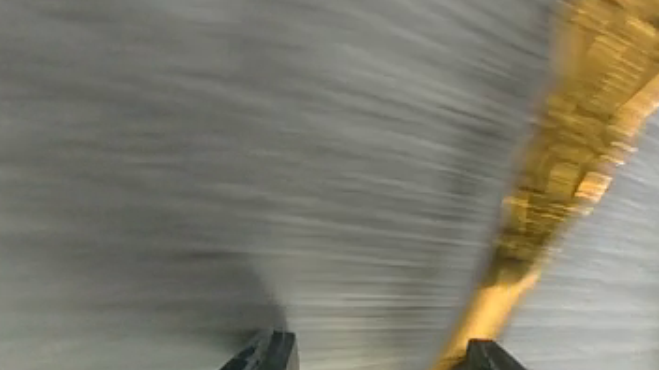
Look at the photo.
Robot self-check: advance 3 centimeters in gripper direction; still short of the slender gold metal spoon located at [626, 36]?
Yes
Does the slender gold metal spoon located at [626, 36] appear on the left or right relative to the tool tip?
Right
